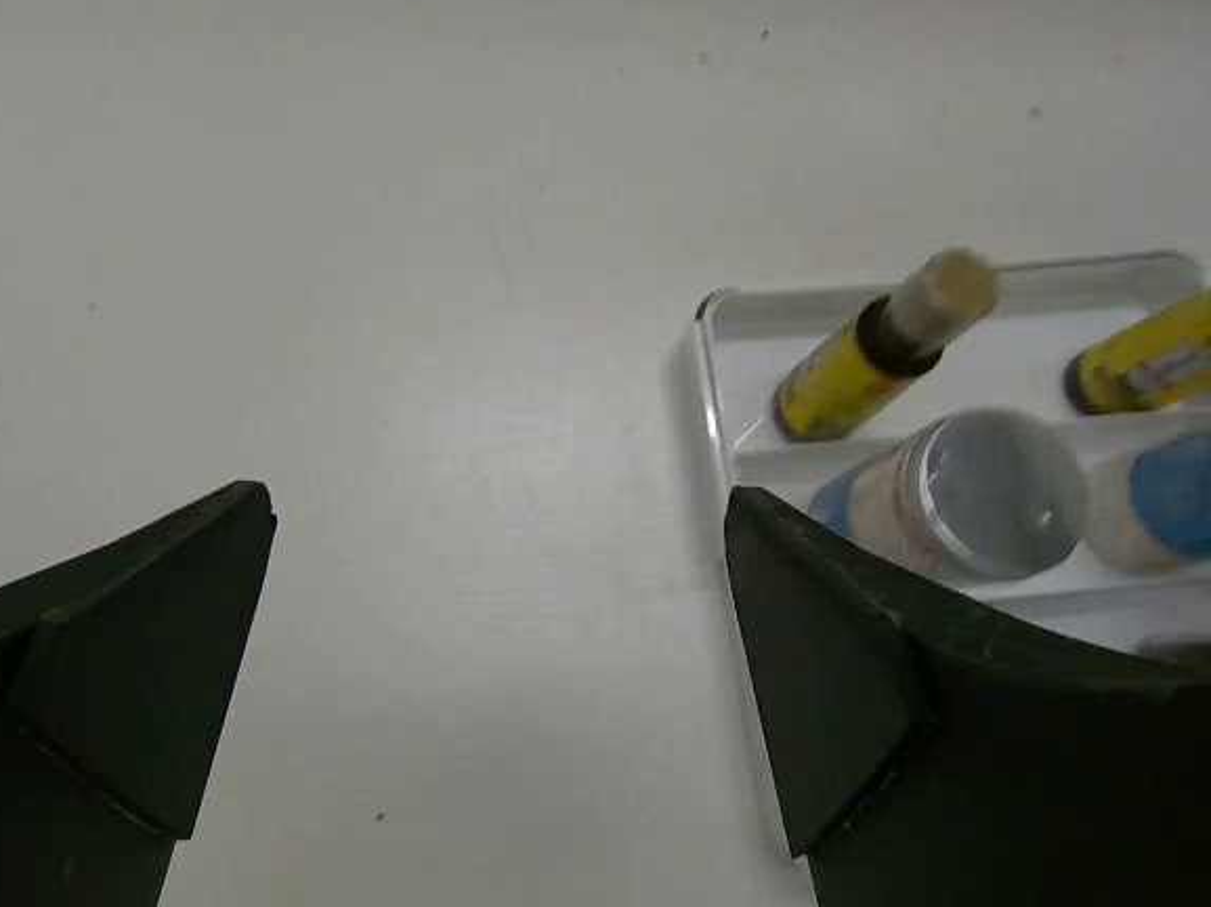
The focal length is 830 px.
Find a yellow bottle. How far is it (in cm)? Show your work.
Pixel: (1149, 366)
Edges: (1131, 327), (1167, 403)
Size in the image = √((1167 - 1131)² + (403 - 327)²) = 84 px
True size ≈ 3.9 cm
Distance from the camera = focal length × true size / size in the image = 830 × 3.9 / 84 = 38.5 cm
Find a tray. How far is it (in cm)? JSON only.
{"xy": [1058, 307], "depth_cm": 45.2}
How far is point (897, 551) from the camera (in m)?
0.30
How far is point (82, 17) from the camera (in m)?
0.52
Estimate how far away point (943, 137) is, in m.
0.50
